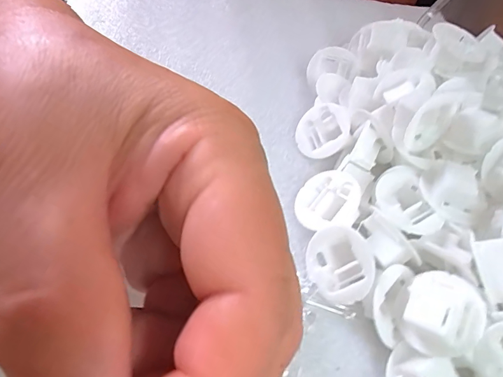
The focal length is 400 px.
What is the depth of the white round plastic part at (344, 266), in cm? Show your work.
Opposite edges: (340, 226), (340, 305)
True size ≈ 3.6 cm
Apparent size = 305 - 226 = 79 px
Depth = focal length · true size / apparent size = 400 · 3.6 / 79 = 18.2 cm
